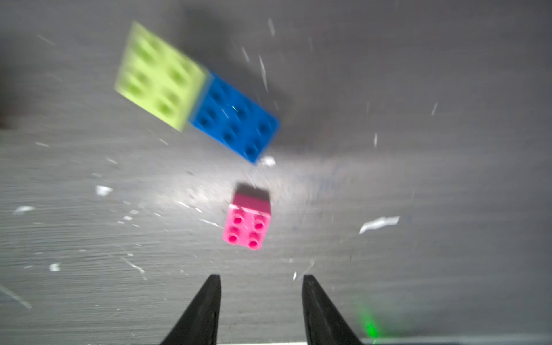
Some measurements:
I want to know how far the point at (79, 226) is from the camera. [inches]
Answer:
6.7 in
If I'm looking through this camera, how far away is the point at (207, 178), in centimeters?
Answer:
15.4 cm
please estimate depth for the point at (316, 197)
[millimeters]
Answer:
160 mm
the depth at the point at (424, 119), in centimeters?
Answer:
13.8 cm
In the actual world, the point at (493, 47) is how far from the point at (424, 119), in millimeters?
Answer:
52 mm
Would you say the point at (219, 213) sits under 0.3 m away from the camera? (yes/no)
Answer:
Yes
